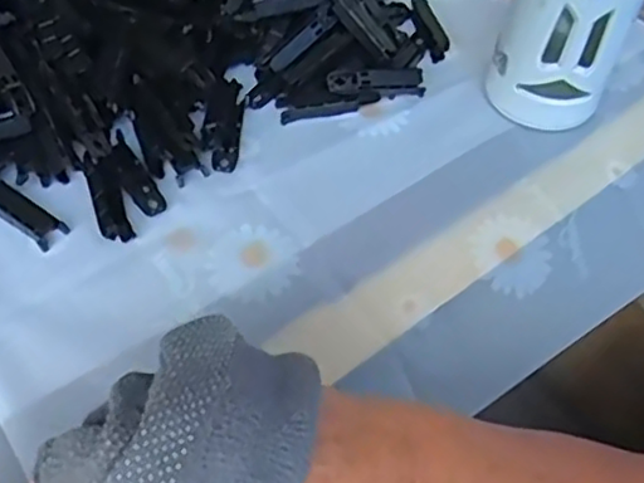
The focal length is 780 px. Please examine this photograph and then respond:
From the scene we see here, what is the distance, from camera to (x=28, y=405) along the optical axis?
1.185ft

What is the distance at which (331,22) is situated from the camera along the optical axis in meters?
0.499

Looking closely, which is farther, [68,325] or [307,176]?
[307,176]

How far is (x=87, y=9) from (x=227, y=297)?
20.2 centimetres

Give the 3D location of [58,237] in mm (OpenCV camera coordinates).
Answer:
(-145, -2, 424)

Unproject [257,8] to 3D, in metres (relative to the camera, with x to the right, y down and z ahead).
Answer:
(-0.041, -0.147, 0.492)

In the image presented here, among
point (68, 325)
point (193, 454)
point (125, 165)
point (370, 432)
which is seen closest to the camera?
point (193, 454)

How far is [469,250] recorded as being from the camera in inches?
16.97

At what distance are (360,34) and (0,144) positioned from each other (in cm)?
22.7

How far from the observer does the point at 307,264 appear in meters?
0.416

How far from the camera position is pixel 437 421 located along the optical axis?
0.989 feet

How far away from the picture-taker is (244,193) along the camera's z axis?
0.445 m

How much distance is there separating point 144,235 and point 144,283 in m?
0.031

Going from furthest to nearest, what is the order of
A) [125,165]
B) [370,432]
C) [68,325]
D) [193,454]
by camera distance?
[125,165] → [68,325] → [370,432] → [193,454]

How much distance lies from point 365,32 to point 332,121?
0.062 meters

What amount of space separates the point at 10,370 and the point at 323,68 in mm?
253

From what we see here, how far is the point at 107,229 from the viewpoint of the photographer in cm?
42.2

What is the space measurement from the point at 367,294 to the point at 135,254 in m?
0.127

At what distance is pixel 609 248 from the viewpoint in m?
0.459

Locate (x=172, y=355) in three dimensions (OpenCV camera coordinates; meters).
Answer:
(-0.050, 0.038, 0.261)

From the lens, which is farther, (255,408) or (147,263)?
(147,263)

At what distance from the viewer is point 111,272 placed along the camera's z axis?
1.345 feet
